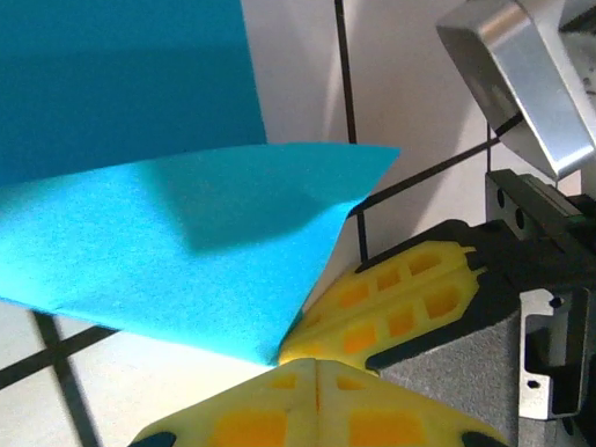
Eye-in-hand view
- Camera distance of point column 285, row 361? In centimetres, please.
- Point column 285, row 361 appears at a camera distance of 13.4 centimetres.
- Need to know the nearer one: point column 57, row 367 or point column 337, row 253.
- The nearer to the camera, of point column 57, row 367 and point column 337, row 253, is point column 57, row 367.
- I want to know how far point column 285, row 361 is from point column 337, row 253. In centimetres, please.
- The vector from point column 285, row 361 to point column 337, row 253 has a length of 4.0 centimetres.
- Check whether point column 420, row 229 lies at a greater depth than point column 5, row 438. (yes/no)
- Yes.
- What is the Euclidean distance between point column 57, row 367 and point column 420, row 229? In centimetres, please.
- The distance of point column 57, row 367 from point column 420, row 229 is about 13.9 centimetres.
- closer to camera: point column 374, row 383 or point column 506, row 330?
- Weighing point column 374, row 383 against point column 506, row 330 for camera distance, the nearer is point column 374, row 383.
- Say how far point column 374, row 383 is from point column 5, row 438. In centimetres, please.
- The distance of point column 374, row 383 from point column 5, row 438 is about 7.4 centimetres.
